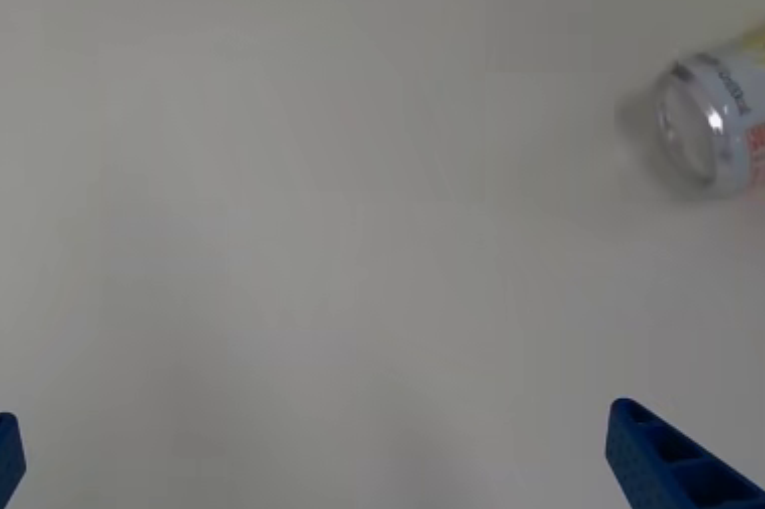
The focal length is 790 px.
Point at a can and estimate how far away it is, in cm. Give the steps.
Position in the image: (739, 127)
Edge pixels: (720, 46), (760, 183)
Apparent size = sqrt((760 - 720)^2 + (183 - 46)^2) = 143 px
Physical size ≈ 5.2 cm
Depth = focal length * physical size / apparent size = 790 * 5.2 / 143 = 28.7 cm
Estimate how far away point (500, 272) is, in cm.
31.9
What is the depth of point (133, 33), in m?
0.423
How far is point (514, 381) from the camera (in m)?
0.299
